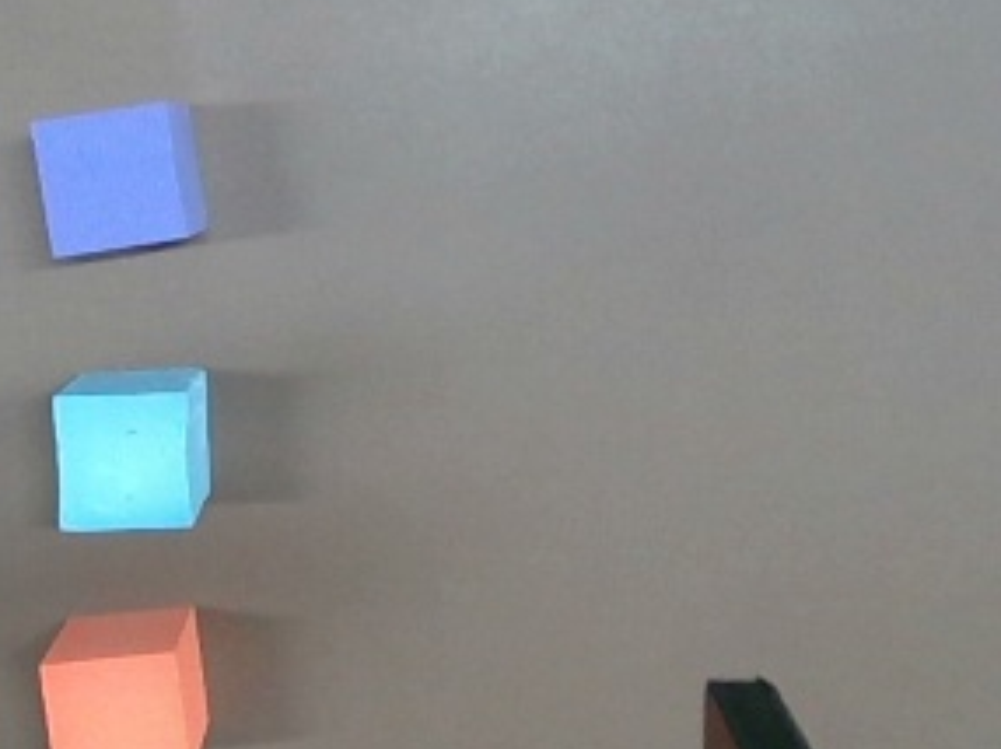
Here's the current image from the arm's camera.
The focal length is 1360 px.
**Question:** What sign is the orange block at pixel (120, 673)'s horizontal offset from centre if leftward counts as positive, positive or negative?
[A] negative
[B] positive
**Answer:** B

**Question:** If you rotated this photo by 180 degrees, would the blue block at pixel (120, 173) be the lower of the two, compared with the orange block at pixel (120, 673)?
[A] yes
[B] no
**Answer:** A

